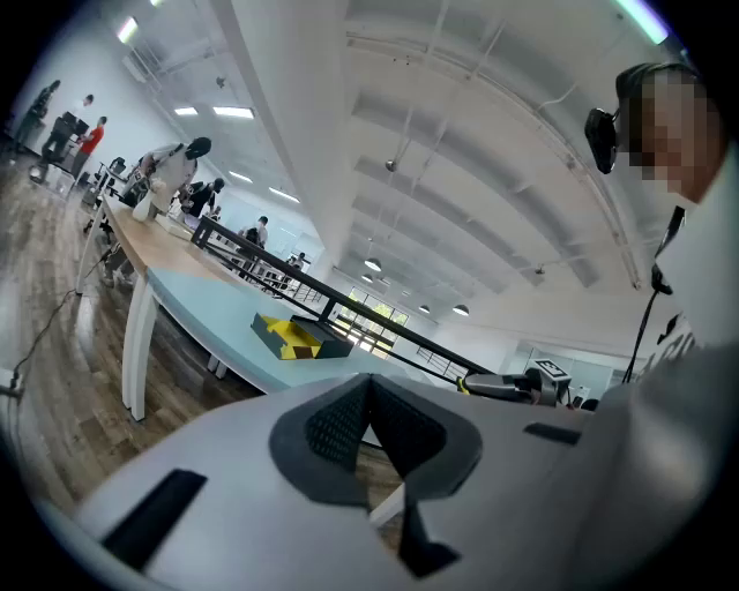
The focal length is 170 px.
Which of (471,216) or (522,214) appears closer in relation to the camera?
(522,214)

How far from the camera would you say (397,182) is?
3.414 metres

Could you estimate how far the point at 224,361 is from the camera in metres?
0.364

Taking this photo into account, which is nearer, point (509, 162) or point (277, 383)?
point (277, 383)

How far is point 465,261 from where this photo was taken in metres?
4.560

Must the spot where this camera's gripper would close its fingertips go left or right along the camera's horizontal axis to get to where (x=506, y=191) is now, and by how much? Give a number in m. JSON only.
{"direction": "right", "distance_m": 2.228}

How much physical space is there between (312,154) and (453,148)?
7.010ft

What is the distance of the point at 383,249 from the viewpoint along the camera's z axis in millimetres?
5874

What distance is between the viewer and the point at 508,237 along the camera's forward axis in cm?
319.6

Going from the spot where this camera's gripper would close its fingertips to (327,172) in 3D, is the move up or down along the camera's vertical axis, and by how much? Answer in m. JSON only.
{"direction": "up", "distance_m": 2.285}

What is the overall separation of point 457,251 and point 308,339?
4801mm

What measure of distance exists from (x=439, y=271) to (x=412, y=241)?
148.1 cm

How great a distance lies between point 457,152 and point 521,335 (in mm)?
5369

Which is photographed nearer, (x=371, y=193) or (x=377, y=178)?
(x=377, y=178)

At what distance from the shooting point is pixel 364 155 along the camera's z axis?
309.4 centimetres

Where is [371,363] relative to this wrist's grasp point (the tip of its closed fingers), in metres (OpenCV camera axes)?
(-0.002, 0.340, 0.841)

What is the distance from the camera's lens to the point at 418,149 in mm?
2354

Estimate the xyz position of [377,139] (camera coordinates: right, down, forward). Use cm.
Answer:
(12.2, -276.5, 250.6)

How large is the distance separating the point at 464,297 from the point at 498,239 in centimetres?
295.2

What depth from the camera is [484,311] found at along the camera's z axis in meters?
5.560

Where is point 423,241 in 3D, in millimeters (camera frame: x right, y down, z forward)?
(1456, -1435, 4577)

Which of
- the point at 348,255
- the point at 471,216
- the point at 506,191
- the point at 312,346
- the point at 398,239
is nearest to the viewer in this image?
the point at 312,346

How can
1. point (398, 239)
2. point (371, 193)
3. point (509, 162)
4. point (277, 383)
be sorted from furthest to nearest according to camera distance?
point (398, 239) → point (371, 193) → point (509, 162) → point (277, 383)

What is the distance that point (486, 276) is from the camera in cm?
463.9

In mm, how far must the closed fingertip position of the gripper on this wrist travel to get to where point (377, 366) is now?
909

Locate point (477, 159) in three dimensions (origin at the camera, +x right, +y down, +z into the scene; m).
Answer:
(1.665, -2.087, 2.059)

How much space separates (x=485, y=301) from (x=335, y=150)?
20.592 ft
